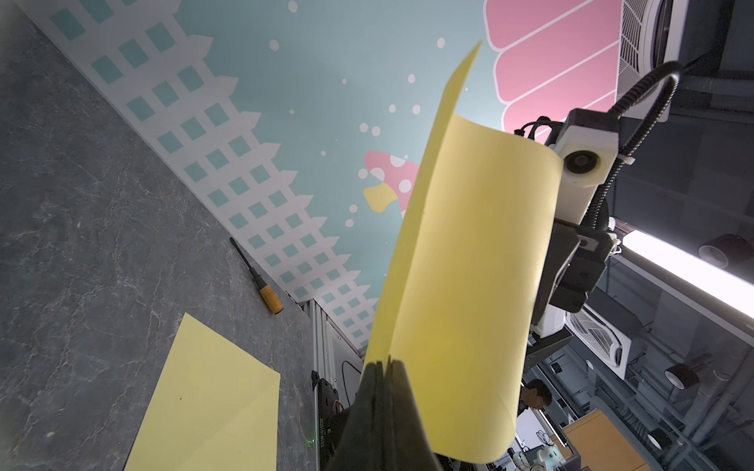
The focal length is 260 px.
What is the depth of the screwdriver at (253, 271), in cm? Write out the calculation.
Actual size ≈ 16.1 cm
Opposite edges: (231, 237), (279, 312)
Size in the image = √((279 − 231)² + (312 − 237)²) = 89 px
Depth = focal length × actual size ÷ size in the image = 260 × 16.1 ÷ 89 = 47.0 cm
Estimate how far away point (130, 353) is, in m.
0.253
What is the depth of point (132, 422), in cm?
23.0
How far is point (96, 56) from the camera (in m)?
0.409
